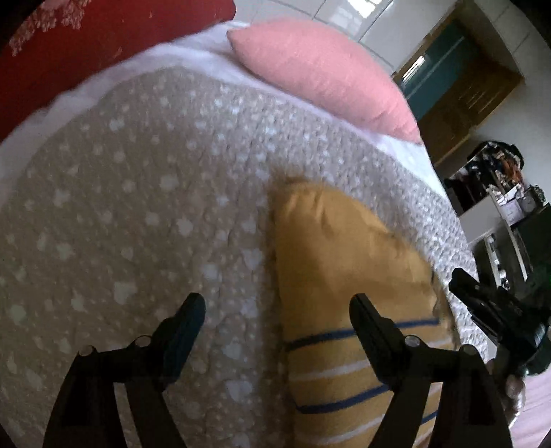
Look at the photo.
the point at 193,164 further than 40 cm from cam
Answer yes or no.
No.
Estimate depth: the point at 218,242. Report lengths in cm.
15.5 cm.
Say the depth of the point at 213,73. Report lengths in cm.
29.3 cm.
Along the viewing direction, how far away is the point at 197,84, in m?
0.250 m.
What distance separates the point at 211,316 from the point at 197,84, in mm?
289 mm.
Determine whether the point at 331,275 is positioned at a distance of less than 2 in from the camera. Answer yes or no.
No.
